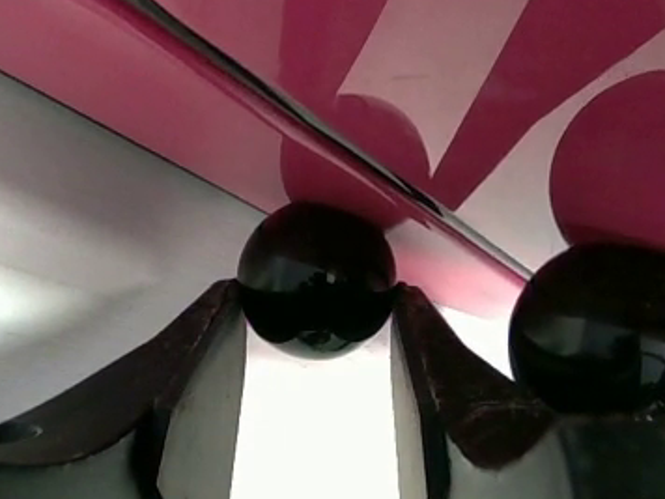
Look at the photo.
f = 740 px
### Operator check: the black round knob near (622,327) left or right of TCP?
right

